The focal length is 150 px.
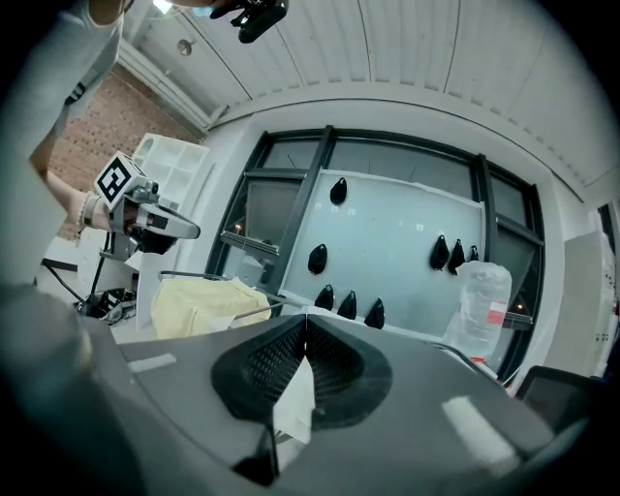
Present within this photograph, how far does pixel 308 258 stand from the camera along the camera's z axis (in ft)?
4.048

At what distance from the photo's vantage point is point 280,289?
1215 mm

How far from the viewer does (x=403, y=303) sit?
0.929 metres

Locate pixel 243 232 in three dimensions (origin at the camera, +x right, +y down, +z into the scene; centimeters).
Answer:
(-80.6, -13.2, 174.4)

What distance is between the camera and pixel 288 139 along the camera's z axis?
1.681 meters

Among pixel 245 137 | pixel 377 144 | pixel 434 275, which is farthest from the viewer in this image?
pixel 245 137

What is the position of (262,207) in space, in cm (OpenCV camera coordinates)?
(-52.6, -39.8, 161.0)

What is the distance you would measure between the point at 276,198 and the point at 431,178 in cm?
159.2

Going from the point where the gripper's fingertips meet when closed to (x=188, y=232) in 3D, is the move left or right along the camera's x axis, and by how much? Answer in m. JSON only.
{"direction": "left", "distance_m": 0.183}

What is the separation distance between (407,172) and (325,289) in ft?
4.292

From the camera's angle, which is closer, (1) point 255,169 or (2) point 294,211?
(2) point 294,211

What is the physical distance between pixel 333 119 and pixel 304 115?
0.325 metres

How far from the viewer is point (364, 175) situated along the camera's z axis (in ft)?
3.989

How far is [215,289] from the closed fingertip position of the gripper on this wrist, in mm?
651

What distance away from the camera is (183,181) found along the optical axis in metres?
1.182

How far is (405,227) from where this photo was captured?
1.028 m

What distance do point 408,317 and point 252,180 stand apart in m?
2.064

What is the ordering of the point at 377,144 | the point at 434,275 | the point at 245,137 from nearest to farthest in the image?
1. the point at 434,275
2. the point at 377,144
3. the point at 245,137

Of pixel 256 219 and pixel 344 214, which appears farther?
pixel 256 219

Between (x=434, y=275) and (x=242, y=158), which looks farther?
(x=242, y=158)

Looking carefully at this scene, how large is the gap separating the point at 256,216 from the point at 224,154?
853mm

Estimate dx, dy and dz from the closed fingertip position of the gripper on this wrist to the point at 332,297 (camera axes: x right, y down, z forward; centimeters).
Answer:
(19.9, 37.5, 97.2)

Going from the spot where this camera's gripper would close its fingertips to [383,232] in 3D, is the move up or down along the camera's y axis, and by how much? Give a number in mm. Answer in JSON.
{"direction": "up", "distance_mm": 136}

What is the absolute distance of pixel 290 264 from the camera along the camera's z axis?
1.255 meters

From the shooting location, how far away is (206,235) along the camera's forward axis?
1394mm

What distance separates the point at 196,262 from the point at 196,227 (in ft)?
5.026

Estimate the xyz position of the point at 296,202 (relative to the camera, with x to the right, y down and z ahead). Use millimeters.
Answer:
(-97, -349, 1258)
